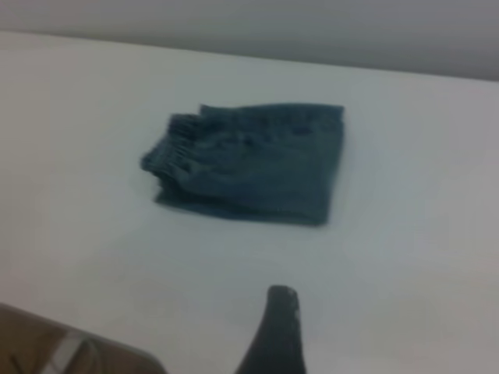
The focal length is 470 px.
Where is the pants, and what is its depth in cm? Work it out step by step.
Position in the image: (250, 163)
Edges: (149, 151), (338, 166)
Size in the image = √((338 − 149)² + (166 − 151)²) = 190 px
Actual size ≈ 27.0 cm
Distance = focal length × actual size ÷ size in the image = 470 × 27.0 ÷ 190 = 66.8 cm
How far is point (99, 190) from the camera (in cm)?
72.5
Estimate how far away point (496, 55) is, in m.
0.802
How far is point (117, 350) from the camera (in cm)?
52.1
